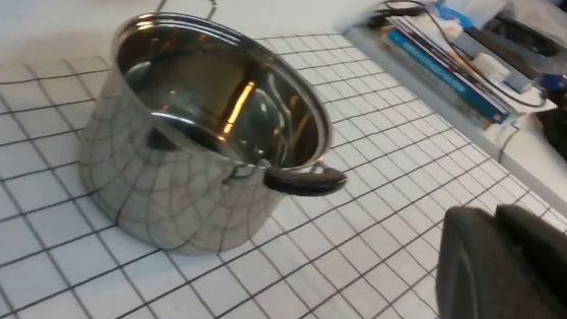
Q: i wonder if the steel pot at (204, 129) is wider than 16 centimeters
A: Yes
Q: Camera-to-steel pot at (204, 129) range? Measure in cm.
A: 66.8 centimeters
